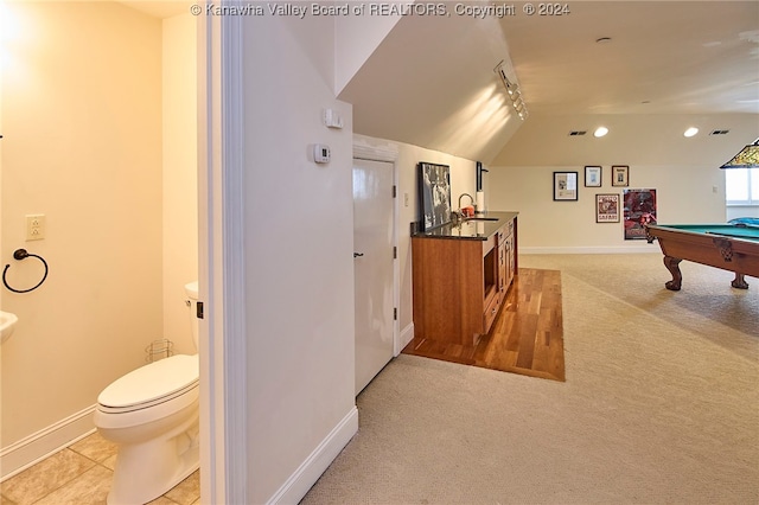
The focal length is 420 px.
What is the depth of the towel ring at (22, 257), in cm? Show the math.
Edge pixels: (2, 271), (49, 271)
True size ≈ 21.7 cm
Size in the image = 49 - 2 = 47 px
Depth = focal length · true size / size in the image = 420 · 21.7 / 47 = 193.9 cm
